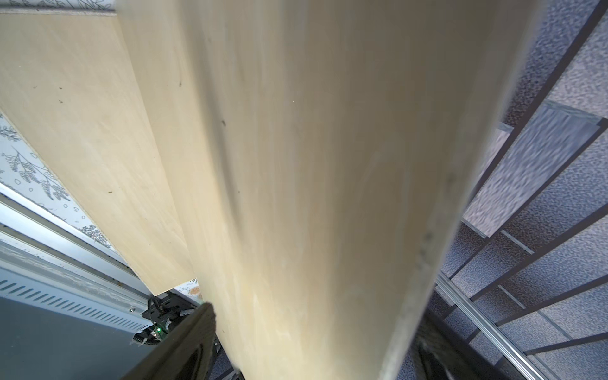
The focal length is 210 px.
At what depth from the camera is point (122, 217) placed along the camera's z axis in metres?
0.313

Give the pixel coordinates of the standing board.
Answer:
(312, 197)

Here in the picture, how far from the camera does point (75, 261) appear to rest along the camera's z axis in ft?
1.096

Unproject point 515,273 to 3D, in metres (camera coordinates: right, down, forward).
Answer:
(0.562, 0.213, 0.575)

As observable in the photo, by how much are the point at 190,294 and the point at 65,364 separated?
253mm

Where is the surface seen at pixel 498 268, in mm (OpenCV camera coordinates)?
(551, 216, 614)

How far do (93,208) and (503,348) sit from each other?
1.096m

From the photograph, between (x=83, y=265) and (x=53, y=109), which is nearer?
(x=53, y=109)

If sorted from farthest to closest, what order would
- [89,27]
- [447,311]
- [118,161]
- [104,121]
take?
[447,311] → [118,161] → [104,121] → [89,27]

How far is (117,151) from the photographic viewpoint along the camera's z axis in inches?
10.34

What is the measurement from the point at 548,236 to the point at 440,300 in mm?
438

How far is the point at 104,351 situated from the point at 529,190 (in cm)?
100.7

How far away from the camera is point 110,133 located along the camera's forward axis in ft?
0.815

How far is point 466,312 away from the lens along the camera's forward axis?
0.758 metres

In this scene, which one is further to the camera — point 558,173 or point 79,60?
point 558,173

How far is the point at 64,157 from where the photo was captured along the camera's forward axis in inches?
9.47

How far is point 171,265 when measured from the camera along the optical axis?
1.380 ft

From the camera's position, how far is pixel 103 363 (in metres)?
0.504
